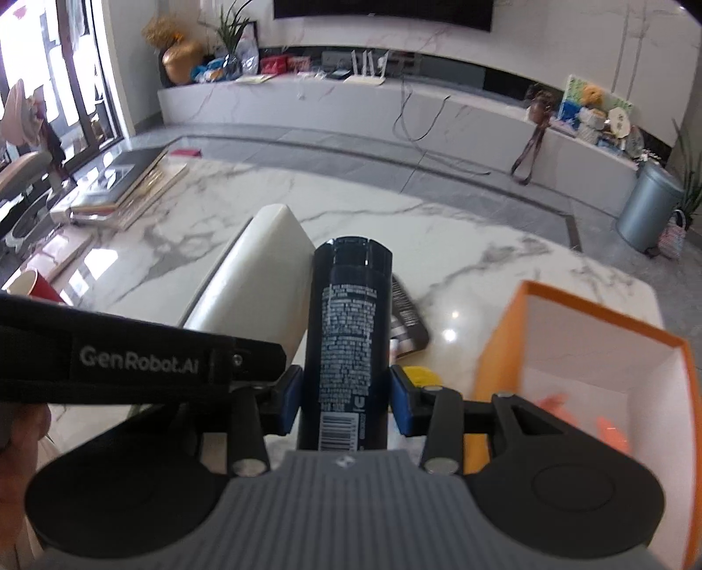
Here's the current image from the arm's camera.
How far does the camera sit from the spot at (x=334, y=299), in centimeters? 13.6 centimeters
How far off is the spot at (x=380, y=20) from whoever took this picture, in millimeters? 1288 millimeters
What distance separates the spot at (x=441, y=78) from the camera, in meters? 1.456 meters
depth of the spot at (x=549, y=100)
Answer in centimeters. 110.8 centimeters
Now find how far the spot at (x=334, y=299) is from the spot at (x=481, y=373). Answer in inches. 8.5 inches
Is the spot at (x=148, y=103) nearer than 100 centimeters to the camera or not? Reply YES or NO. NO
